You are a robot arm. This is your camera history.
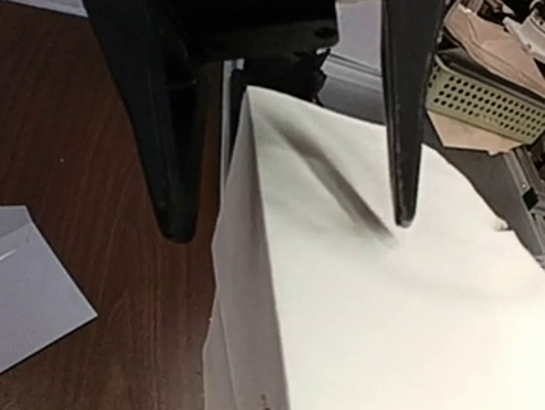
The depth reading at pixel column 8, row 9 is 599mm.
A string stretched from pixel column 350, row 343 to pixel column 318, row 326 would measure 7mm.
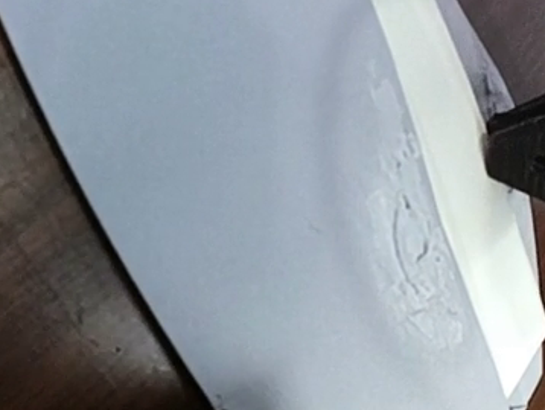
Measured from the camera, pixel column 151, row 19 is 90mm away.
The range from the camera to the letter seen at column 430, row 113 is 147mm.
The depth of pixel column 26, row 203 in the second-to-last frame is 449mm.
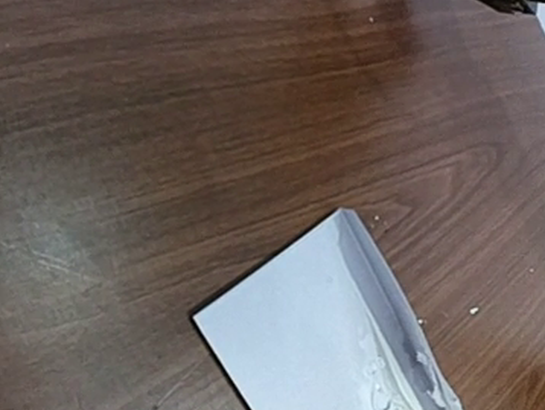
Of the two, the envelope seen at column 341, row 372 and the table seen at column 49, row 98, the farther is the envelope.
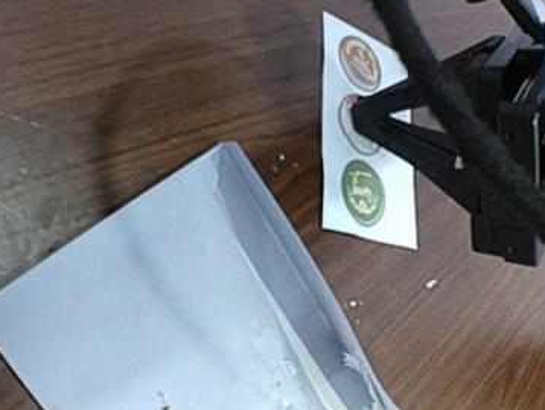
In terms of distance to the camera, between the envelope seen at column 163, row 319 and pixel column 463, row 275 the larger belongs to pixel column 463, row 275.
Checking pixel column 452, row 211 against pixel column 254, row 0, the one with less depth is pixel column 254, row 0.
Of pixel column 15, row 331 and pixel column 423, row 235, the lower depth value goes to pixel column 15, row 331.
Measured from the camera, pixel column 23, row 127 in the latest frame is 151mm away.
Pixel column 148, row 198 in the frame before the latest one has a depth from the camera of 228mm.
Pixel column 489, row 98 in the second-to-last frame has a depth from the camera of 425mm.
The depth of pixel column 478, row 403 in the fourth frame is 273mm.
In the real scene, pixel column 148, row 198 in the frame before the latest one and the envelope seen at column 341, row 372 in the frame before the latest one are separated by 134mm, point to point.
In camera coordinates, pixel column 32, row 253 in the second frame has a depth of 76mm.
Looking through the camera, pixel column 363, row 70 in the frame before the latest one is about 331mm away.
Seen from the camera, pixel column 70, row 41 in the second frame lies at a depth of 80mm.
